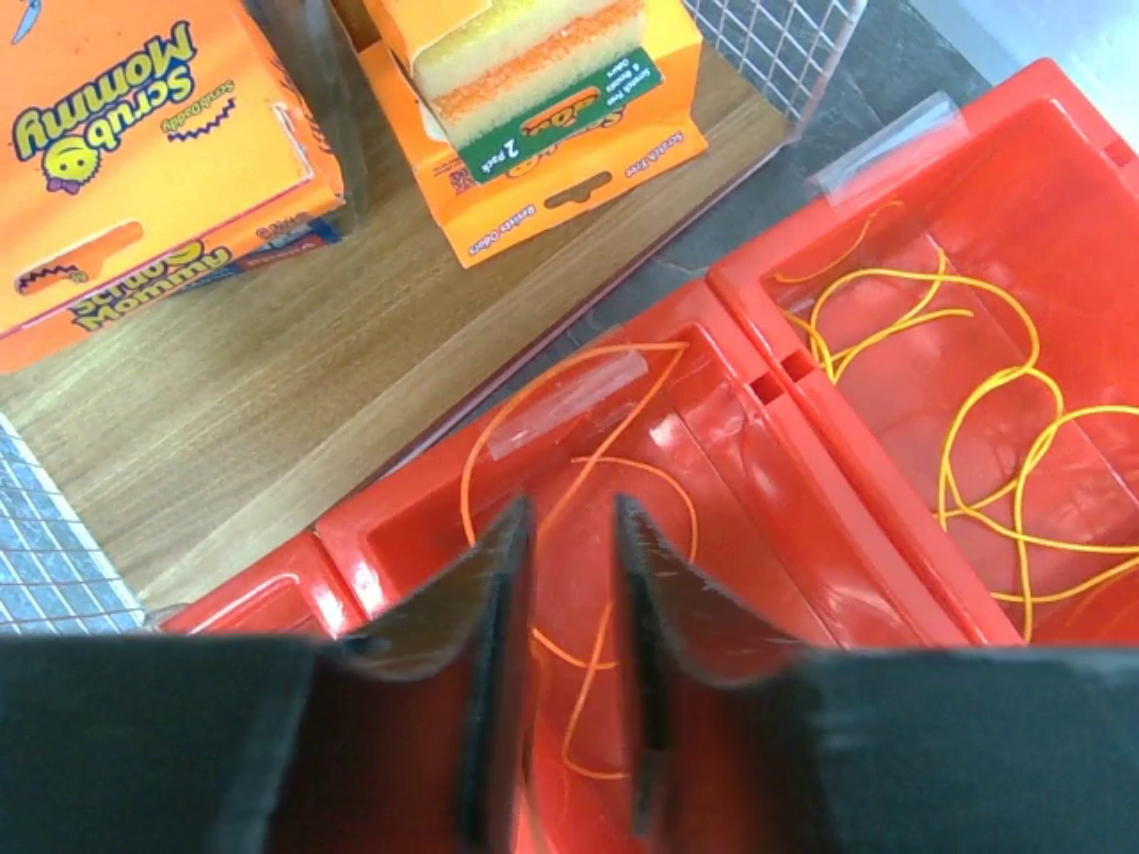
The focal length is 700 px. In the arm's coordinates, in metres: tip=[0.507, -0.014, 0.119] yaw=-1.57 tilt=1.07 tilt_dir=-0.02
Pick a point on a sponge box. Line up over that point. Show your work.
Sponge box: at (650, 134)
Spot straight below the gripper: (565, 539)
Error right in the picture ≈ 0.031 m
Error up in the picture ≈ 0.144 m
Picture right, in the arm's axes = (cos(yaw), sin(yaw)) = (cos(-1.57), sin(-1.57)) = (0.001, -1.000)
Picture up, in the arm's axes = (-sin(yaw), cos(yaw)) = (1.000, 0.001)
Move = error right × picture right + error up × picture up = 0.031 × (0.001, -1.000) + 0.144 × (1.000, 0.001) = (0.144, -0.031) m
New position = tip + move = (0.507, -0.014) + (0.144, -0.031) = (0.651, -0.045) m
Distance to move = √(0.144² + (-0.031)²) = 0.147 m
Lined up before the move (within 0.02 m)? 0.147 ≥ 0.02, so no
